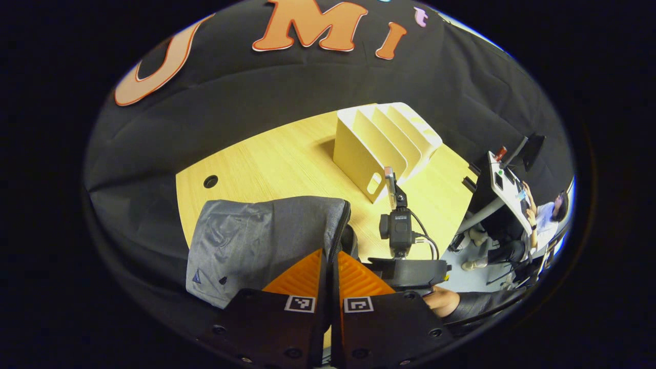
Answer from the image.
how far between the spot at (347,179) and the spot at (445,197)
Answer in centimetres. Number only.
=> 38.4
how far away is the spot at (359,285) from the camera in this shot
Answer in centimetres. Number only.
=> 8.7
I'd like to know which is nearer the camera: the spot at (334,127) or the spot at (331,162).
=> spot at (331,162)
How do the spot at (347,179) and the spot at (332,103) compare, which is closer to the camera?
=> spot at (347,179)
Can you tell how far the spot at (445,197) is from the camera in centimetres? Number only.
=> 49.8
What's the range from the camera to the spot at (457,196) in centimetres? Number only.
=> 50.5
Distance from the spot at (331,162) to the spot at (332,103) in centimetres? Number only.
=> 36.4
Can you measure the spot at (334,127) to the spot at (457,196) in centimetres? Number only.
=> 62.0
